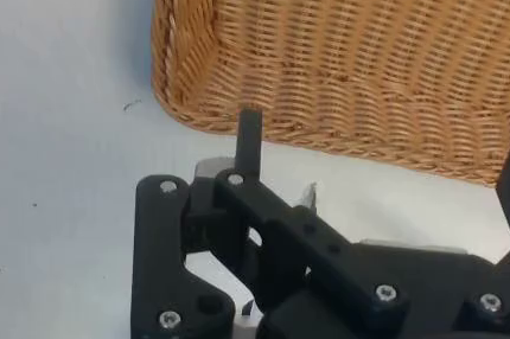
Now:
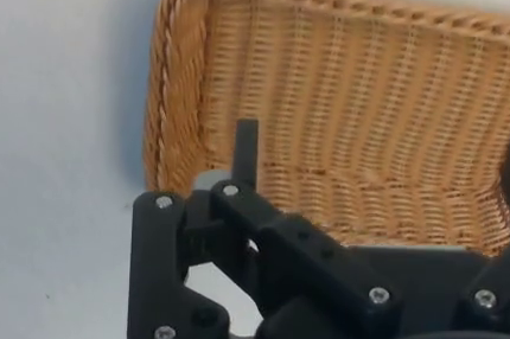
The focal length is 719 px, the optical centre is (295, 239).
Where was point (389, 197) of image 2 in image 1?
[415, 111]
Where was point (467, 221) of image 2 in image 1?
[498, 143]
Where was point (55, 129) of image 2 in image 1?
[53, 7]
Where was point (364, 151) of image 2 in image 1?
[393, 56]
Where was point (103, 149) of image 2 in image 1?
[105, 35]
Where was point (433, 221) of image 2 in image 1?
[461, 139]
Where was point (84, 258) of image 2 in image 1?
[77, 163]
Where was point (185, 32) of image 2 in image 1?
out of view
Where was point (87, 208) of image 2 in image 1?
[83, 103]
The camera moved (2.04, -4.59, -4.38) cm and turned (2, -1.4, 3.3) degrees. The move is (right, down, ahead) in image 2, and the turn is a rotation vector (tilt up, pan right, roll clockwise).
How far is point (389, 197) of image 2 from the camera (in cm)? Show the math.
In image 1: (415, 111)
Lens distortion: small
Without the rotation = (415, 111) rotated by (-2, 1.4, -3.3) degrees = (426, 129)
Parallax in y = 129 - 197 = -68 px
Pixels from centre = 129 - 239 = -110 px
Depth = (focal length * move down - pixels from centre * move ahead) / parallax = (719 * (-4.59) - (-110) * (-4.38)) / (-68) = (-3300.21 - 481.8) / (-68) = -3782.01 / (-68) = 55.6 cm
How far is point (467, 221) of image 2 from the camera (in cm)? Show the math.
In image 1: (498, 143)
Lens distortion: small
Without the rotation = (498, 143) rotated by (-2, 1.4, -3.3) degrees = (511, 156)
Parallax in y = 156 - 221 = -65 px
Pixels from centre = 156 - 239 = -83 px
Depth = (focal length * move down - pixels from centre * move ahead) / parallax = (719 * (-4.59) - (-83) * (-4.38)) / (-65) = (-3300.21 - 363.54) / (-65) = -3663.75 / (-65) = 56.4 cm
